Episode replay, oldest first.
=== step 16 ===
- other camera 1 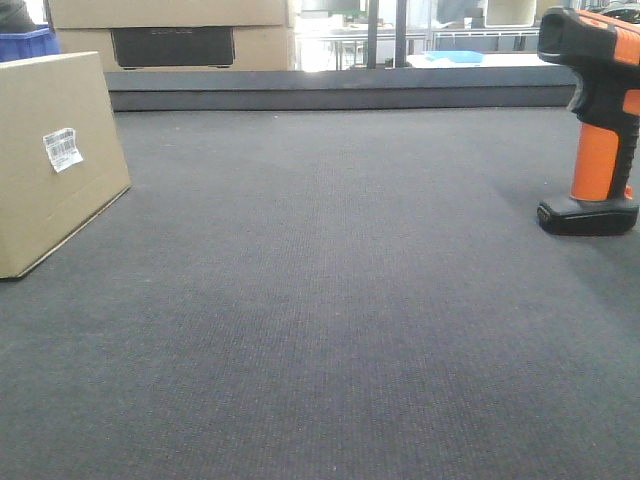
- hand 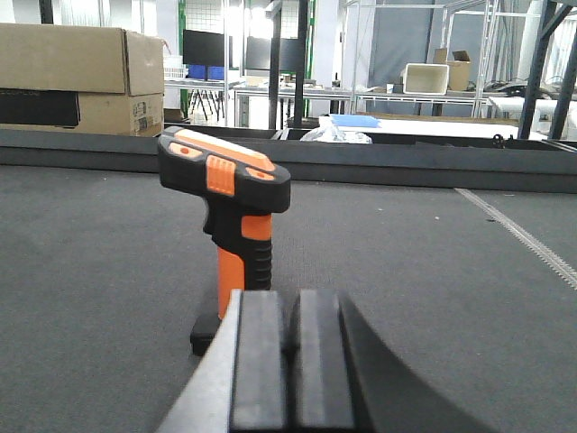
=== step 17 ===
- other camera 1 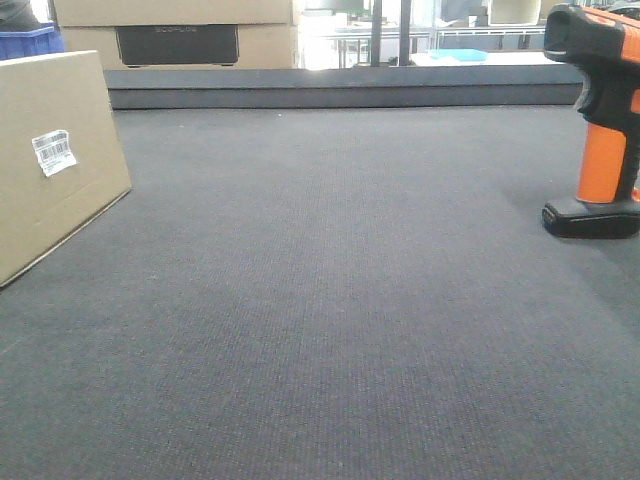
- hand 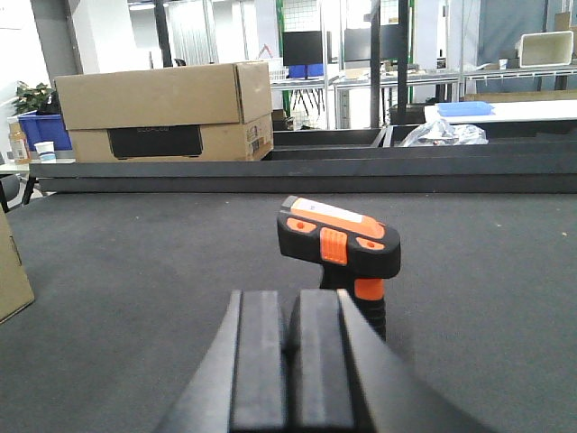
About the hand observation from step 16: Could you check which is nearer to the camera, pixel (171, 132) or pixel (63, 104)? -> pixel (171, 132)
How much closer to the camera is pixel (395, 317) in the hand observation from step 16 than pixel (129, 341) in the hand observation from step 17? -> 0.086 m
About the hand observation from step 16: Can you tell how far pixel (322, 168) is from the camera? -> 0.948 m
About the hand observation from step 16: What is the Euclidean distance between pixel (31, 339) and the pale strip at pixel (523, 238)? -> 0.642 m
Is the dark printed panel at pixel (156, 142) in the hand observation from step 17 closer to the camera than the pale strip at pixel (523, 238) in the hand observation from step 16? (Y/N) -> N
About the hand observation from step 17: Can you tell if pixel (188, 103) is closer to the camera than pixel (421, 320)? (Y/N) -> N
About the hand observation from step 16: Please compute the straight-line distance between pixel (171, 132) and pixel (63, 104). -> 0.767 m
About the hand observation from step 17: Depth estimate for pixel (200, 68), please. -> 1.023 m
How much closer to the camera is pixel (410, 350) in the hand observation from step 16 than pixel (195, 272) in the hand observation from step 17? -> 0.296 m
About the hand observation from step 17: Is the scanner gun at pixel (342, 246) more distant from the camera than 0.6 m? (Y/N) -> N
